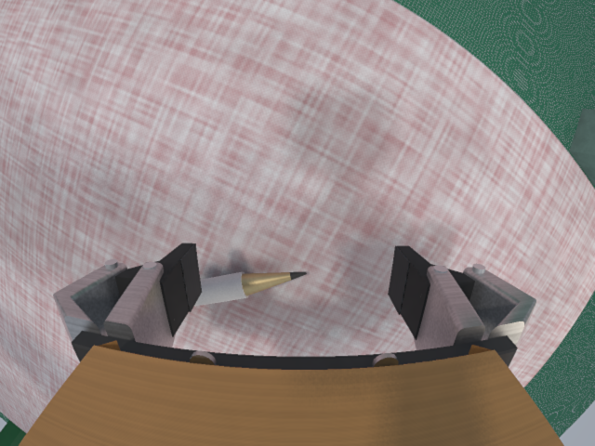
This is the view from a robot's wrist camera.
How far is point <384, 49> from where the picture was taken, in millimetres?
about 124 millimetres

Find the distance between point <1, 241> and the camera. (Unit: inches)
about 6.0 inches

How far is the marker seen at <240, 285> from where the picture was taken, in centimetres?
about 14.4 centimetres

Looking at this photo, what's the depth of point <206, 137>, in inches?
about 5.4 inches

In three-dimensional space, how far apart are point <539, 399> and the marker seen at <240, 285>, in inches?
about 112.8 inches

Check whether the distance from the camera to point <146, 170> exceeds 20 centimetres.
nope

